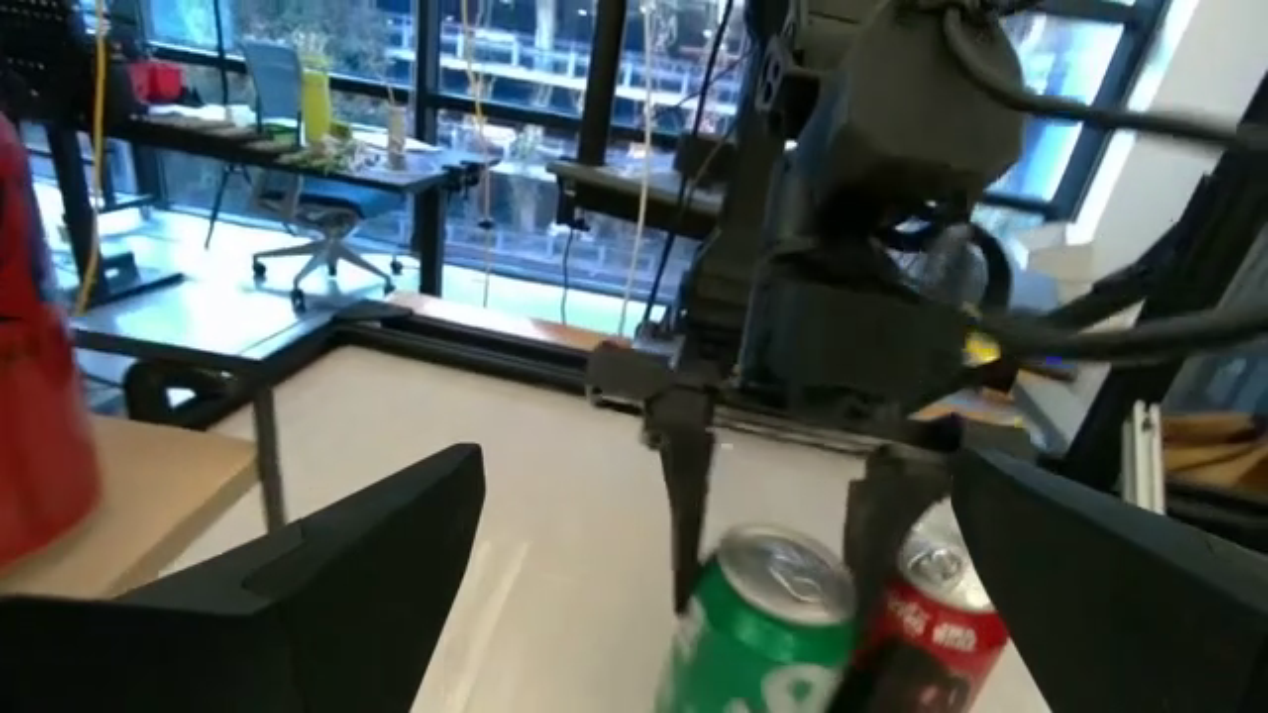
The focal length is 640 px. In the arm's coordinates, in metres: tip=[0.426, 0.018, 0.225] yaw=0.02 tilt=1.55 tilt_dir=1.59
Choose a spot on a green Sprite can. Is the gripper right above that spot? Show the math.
Green Sprite can: at (763, 640)
Going straight down, the gripper lands: below the image
Error right in the image: about 0.053 m
Error up in the image: about 0.080 m
Image right, in the arm's axes = (cos(yaw), sin(yaw)) = (cos(0.02), sin(0.02)) = (1.000, 0.020)
Image up, in the arm's axes = (-sin(yaw), cos(yaw)) = (-0.020, 1.000)
Move = error right * image right + error up * image up = 0.053 * (1.000, 0.020) + 0.080 * (-0.020, 1.000) = (0.051, 0.081) m
Goal = tip + move = (0.426, 0.018) + (0.051, 0.081) = (0.477, 0.099) m
Length of the move = sqrt(0.051^2 + 0.081^2) = 0.096 m
Lined up (within 0.02 m)? 0.096 >= 0.02, so no
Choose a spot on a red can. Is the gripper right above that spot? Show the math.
Red can: at (936, 640)
Going straight down, the gripper lands: below the image
Error right in the image: about 0.130 m
Error up in the image: about 0.103 m
Image right, in the arm's axes = (cos(yaw), sin(yaw)) = (cos(0.02), sin(0.02)) = (1.000, 0.020)
Image up, in the arm's axes = (-sin(yaw), cos(yaw)) = (-0.020, 1.000)
Move = error right * image right + error up * image up = 0.130 * (1.000, 0.020) + 0.103 * (-0.020, 1.000) = (0.128, 0.106) m
Goal = tip + move = (0.426, 0.018) + (0.128, 0.106) = (0.554, 0.124) m
Length of the move = sqrt(0.128^2 + 0.106^2) = 0.166 m
Lined up (within 0.02 m)? 0.166 >= 0.02, so no
